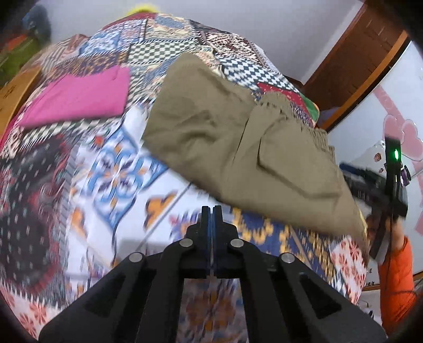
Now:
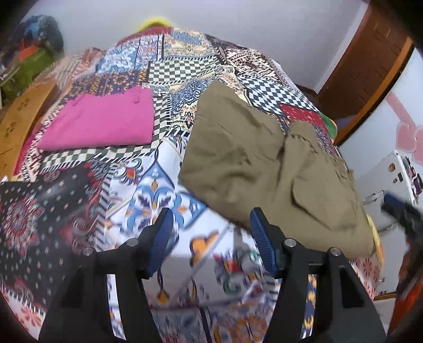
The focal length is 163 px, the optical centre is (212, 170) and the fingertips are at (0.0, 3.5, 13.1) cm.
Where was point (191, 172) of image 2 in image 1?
[153, 134]
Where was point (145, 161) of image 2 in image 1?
[114, 129]
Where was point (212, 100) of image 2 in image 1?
[181, 68]
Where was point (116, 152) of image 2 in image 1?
[89, 124]
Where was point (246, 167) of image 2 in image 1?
[210, 129]
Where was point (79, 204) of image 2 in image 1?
[47, 171]
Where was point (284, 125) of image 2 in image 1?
[259, 98]
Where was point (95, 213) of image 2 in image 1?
[62, 179]
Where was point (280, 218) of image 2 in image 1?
[245, 180]
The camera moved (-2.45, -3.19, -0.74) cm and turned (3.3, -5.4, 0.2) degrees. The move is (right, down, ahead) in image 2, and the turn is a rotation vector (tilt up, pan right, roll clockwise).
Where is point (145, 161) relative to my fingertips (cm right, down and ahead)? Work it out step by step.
Same point in image 1: (114, 129)
Lens distortion: too large to triangulate
Depth ≈ 21.3 cm
Right of the camera ≈ -9.3 cm
Down from the camera ≈ -1.2 cm
Offset = (right, down, depth) - fingertips = (-9.3, -1.2, 21.3) - (0.0, 3.5, 13.1) = (-9.3, -4.7, 8.2) cm
Between the fingers? no
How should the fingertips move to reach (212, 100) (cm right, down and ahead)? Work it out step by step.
Same point in image 1: (181, 68)
Lens distortion: too large to triangulate
Depth ≈ 20.0 cm
Right of the camera ≈ 0.1 cm
Down from the camera ≈ -9.1 cm
Offset = (right, down, depth) - fingertips = (0.1, -9.1, 20.0) - (0.0, 3.5, 13.1) = (0.1, -12.6, 6.9) cm
Between the fingers? no
